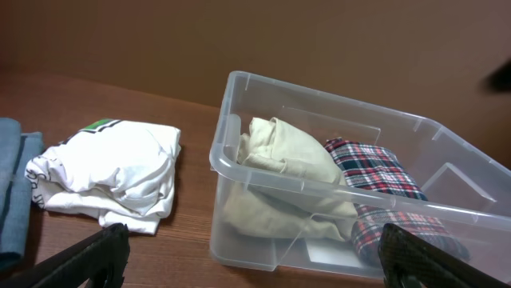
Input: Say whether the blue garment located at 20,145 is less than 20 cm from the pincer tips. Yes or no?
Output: no
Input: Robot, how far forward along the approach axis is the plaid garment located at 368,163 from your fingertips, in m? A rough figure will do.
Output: 0.28 m forward.
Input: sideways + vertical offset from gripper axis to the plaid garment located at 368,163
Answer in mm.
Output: Move the gripper 175 mm to the right and 131 mm down.
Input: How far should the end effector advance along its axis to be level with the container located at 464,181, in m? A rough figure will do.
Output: It's 0.25 m.
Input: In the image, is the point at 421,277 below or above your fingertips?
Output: The point at 421,277 appears below the fingertips in the image.
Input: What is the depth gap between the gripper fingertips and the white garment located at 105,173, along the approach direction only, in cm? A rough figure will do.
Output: 16 cm ahead.
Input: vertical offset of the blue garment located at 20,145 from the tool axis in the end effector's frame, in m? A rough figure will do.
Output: The up/down move of the end effector in its own frame that lines it up with the blue garment located at 20,145 is 0.06 m down.
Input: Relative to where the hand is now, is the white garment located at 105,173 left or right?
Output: That's left.
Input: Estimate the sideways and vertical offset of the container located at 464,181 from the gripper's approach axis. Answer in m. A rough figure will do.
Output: Aligning the claw with the container located at 464,181 in the end effector's frame takes 0.31 m to the right and 0.15 m down.
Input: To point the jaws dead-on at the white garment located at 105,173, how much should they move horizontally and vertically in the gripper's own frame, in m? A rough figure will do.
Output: Aligning the claw with the white garment located at 105,173 in the tool frame takes 0.16 m to the left and 0.08 m down.
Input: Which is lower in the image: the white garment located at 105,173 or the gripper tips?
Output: The gripper tips are lower in the image.
